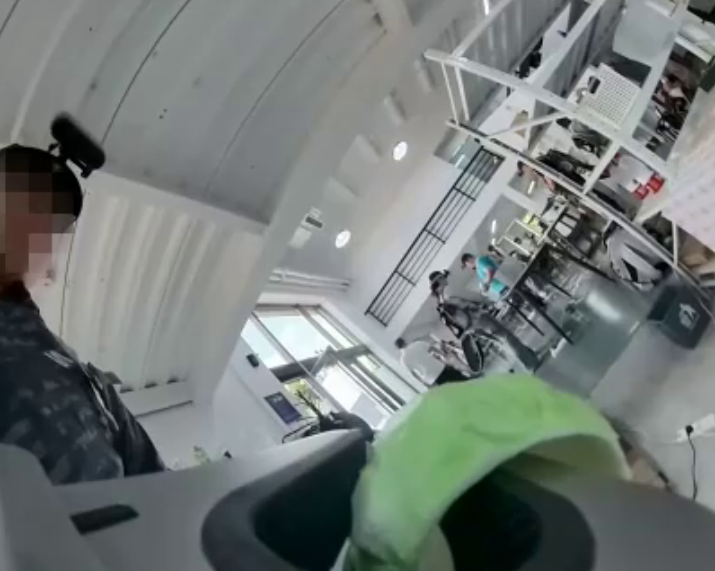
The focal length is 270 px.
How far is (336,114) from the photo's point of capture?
1919mm

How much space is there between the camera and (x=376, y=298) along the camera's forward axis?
24.657 feet

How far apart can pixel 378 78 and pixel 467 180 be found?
5293 millimetres

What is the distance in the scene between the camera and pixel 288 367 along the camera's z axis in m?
4.287

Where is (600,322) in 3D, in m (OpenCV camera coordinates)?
(1.841, 0.265, 1.558)

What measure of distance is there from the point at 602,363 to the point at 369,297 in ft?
21.370

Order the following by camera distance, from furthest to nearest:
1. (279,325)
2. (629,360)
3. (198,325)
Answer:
(279,325) → (198,325) → (629,360)

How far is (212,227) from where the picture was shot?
1.918 m

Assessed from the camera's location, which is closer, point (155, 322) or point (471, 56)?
point (471, 56)

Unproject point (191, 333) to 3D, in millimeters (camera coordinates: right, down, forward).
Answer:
(-1515, 411, 2303)

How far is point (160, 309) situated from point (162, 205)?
94.5 cm

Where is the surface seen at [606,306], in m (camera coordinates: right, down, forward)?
(1.954, 0.143, 1.606)

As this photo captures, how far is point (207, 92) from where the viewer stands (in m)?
1.322

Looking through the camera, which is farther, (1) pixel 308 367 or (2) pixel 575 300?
(1) pixel 308 367

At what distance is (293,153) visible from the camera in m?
1.998

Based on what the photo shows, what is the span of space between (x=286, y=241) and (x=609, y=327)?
2.498 meters

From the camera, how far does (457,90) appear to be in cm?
128.1

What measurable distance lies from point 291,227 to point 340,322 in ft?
16.634

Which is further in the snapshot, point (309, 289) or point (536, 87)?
point (309, 289)

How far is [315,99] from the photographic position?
1817 millimetres

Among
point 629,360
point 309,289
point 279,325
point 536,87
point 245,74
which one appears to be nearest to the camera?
point 536,87

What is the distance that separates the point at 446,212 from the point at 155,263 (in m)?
6.340

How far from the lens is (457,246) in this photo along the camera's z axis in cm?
652.9
